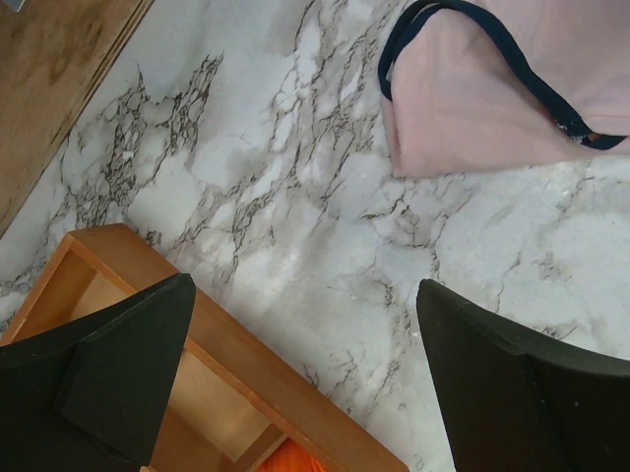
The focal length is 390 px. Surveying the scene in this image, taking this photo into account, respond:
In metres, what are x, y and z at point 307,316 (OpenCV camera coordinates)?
(-0.007, 0.050, 0.255)

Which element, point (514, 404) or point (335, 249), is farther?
point (335, 249)

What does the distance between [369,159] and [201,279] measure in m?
0.138

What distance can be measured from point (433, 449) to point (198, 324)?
0.175 metres

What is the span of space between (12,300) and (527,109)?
38.2 centimetres

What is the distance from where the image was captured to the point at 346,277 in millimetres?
246

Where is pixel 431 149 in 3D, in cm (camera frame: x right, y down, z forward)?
(6.7, -5.3, 22.5)

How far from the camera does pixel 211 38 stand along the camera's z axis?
9.34 inches

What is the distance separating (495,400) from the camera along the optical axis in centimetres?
8.2

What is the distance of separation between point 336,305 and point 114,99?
0.658 feet

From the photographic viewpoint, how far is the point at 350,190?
23.7cm

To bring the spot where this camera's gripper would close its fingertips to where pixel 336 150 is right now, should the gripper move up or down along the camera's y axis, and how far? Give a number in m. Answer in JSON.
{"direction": "up", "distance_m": 0.073}

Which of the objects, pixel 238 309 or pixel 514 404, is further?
pixel 238 309

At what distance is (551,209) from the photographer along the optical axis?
21.9 cm

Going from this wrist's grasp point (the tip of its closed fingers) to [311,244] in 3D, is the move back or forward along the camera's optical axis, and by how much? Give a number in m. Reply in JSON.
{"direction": "forward", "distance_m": 0.098}

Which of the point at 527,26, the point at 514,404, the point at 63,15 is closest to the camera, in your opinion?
the point at 514,404

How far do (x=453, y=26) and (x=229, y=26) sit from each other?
0.432ft

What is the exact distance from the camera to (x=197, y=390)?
27.5 centimetres

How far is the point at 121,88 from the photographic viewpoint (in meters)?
0.253

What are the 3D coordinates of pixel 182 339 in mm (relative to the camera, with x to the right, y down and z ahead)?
(-48, 36, 138)

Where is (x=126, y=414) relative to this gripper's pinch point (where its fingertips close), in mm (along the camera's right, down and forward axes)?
(-43, 26, -50)

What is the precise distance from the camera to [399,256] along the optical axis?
9.38 inches

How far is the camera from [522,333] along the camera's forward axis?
0.296 ft

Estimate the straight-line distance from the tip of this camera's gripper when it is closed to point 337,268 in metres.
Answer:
0.099

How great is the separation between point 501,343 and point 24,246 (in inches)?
12.99

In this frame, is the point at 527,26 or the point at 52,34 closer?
the point at 527,26

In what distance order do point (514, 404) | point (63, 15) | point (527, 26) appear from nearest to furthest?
point (514, 404) → point (527, 26) → point (63, 15)
